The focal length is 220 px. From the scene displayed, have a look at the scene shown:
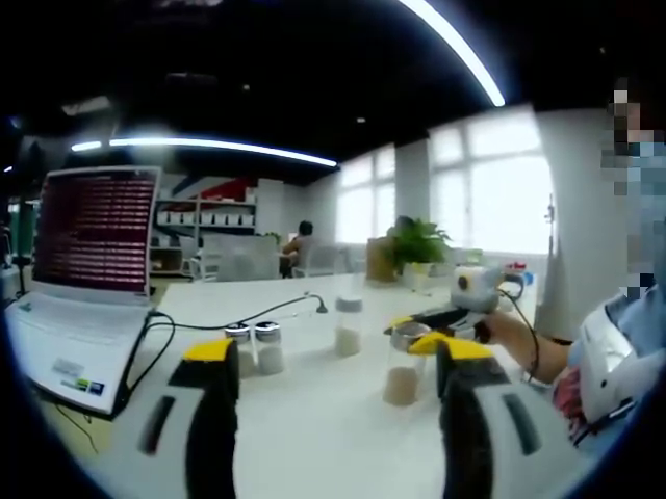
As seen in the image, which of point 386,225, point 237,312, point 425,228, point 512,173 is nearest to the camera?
point 237,312

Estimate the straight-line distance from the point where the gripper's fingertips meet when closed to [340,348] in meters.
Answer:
0.338

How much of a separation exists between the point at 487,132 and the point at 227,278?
3.218 m

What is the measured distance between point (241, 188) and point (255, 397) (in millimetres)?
5312

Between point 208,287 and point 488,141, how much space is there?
10.112ft

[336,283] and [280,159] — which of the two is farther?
[280,159]

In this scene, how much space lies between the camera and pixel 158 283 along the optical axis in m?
3.073

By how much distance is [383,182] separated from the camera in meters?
3.571

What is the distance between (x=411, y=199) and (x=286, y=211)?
335.0 cm

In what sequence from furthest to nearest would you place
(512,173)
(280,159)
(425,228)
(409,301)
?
(280,159)
(512,173)
(425,228)
(409,301)

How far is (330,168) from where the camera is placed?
4813 millimetres

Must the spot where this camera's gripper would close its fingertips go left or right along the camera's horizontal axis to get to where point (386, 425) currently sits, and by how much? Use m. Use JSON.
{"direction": "right", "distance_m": 0.065}

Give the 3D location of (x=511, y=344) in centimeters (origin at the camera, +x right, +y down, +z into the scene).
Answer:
(24.9, 14.1, 21.6)

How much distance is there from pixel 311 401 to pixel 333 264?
2.494m

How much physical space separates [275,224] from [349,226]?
1982mm

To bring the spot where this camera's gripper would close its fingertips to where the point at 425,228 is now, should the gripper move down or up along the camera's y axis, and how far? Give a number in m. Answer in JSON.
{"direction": "up", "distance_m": 0.154}

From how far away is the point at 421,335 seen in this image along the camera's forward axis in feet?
0.813

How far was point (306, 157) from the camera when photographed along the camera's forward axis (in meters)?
3.928

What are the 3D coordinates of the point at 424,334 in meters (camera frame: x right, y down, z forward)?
(0.109, 0.113, 0.250)

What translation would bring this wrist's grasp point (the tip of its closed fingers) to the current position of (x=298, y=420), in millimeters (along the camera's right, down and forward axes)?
(-52, 181, 93)

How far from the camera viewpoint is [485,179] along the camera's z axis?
209.1 centimetres

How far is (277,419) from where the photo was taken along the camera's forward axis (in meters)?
0.213

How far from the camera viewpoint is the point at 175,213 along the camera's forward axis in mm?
3842

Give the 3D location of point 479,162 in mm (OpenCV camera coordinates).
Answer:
(1730, -1044, 2136)

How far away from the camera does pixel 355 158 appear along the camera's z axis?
4.152 meters

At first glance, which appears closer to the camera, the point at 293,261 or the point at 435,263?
the point at 435,263
